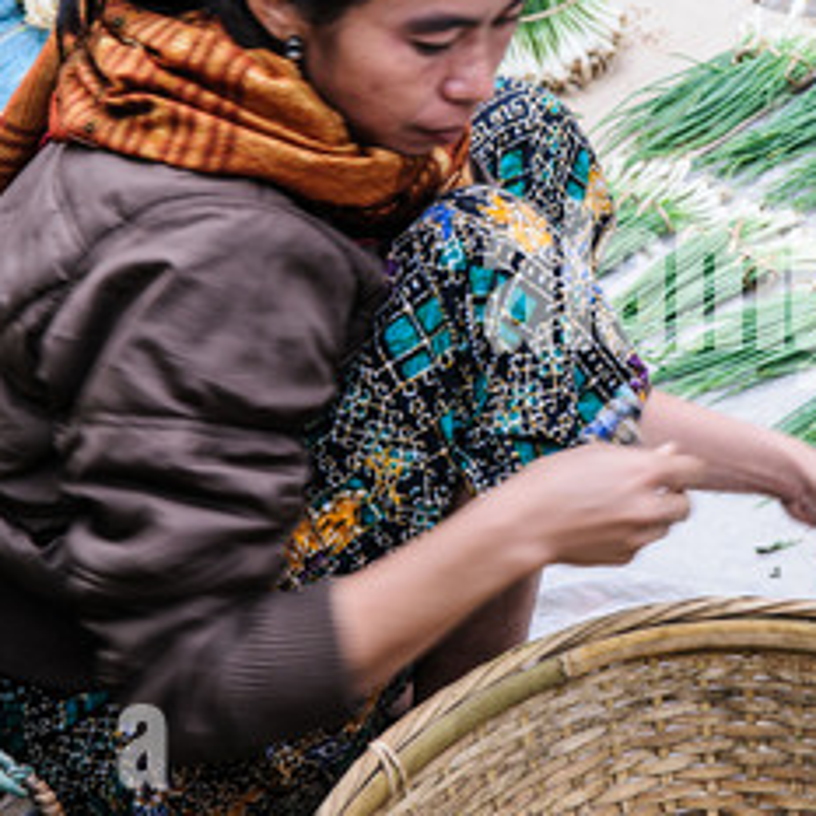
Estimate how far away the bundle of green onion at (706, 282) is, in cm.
307.0
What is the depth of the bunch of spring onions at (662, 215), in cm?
325.2
